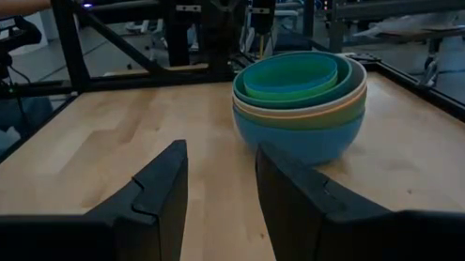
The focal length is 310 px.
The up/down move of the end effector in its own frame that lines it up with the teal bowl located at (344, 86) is 47 mm down.
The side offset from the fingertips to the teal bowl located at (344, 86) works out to 163 mm right.
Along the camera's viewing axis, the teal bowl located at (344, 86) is 341 mm out.
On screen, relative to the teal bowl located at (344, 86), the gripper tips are lower.
